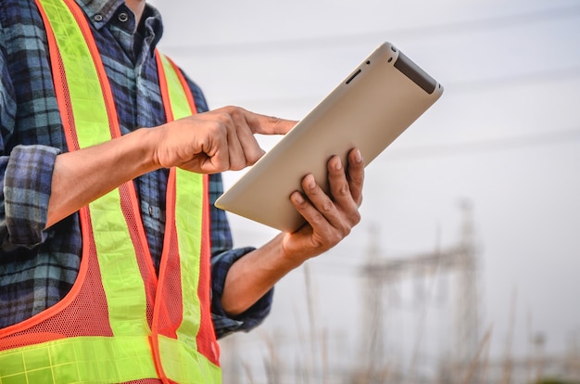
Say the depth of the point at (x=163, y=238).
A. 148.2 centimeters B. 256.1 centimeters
A.
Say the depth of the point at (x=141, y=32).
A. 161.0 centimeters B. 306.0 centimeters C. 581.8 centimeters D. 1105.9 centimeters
A.
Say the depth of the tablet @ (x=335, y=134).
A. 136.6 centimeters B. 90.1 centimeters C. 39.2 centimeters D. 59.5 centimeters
A.
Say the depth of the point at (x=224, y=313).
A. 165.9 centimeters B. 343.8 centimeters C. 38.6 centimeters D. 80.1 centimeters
A.
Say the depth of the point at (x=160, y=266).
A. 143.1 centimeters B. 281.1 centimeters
A.
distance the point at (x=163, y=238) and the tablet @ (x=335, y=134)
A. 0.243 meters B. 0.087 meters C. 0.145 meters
A.
